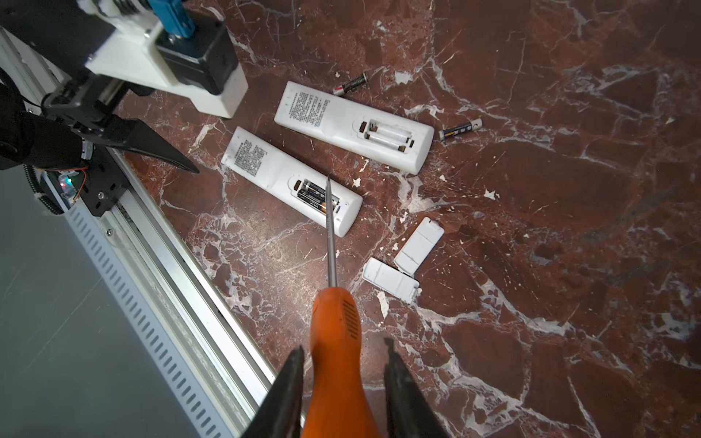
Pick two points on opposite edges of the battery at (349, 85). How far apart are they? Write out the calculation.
True size ≈ 4.2 cm
Edges: (334, 94), (366, 76)
Size in the image = √((366 − 334)² + (94 − 76)²) = 37 px
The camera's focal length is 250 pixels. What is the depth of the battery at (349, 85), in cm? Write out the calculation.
Distance from the camera = focal length × true size / size in the image = 250 × 4.2 / 37 = 28.4 cm
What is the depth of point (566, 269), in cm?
24.3
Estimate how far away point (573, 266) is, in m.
0.24
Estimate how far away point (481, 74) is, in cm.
26.8
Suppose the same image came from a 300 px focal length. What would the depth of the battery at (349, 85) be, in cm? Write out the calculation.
Distance from the camera = focal length × true size / size in the image = 300 × 4.2 / 37 = 34.1 cm
